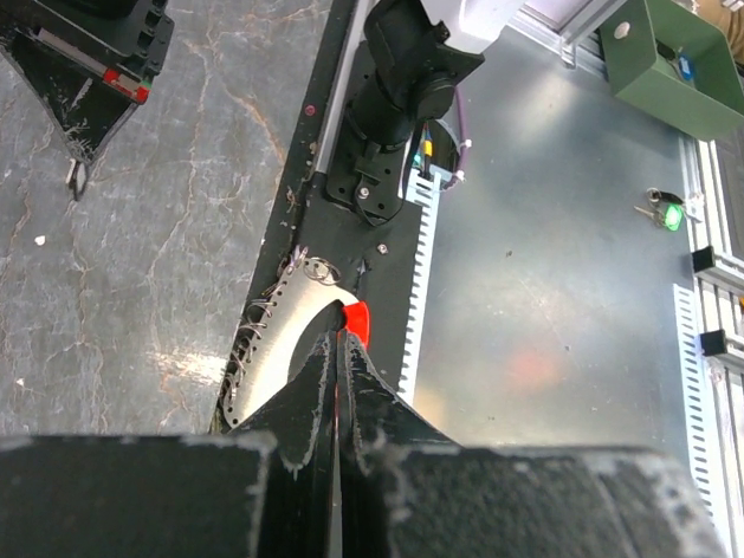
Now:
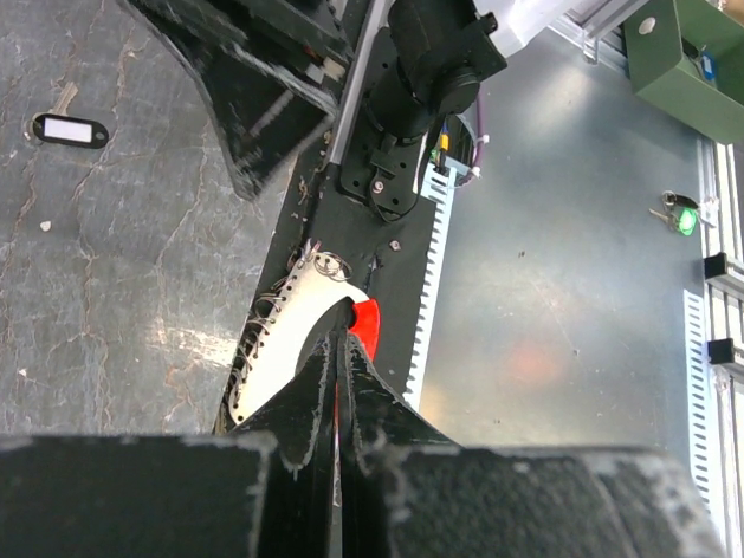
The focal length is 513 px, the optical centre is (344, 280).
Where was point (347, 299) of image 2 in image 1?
[337, 302]
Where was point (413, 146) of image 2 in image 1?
[396, 152]
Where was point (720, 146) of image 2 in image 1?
[703, 143]
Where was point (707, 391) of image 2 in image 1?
[703, 383]
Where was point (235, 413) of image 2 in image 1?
[230, 416]
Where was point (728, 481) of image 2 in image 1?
[728, 472]
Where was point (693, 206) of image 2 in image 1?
[678, 202]
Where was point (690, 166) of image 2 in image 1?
[673, 163]
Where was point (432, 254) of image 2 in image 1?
[419, 256]
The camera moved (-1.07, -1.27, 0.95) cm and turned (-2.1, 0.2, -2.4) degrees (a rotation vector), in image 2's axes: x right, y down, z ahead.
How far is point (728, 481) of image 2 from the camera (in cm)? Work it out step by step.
In image 1: (728, 472)
Lens distortion: small
Without the rotation = (728, 472) rotated by (2.1, -0.2, 2.4) degrees = (712, 466)
Parallax in x = 712 − 728 = -16 px
Pixels from centre = 712 − 344 = 368 px
Depth = (focal length × move right − pixels from centre × move ahead) / parallax = (513 × (-1.07) − 368 × 0.95) / (-16) = (-548.91 − 349.6) / (-16) = -898.51 / (-16) = 56.2 cm
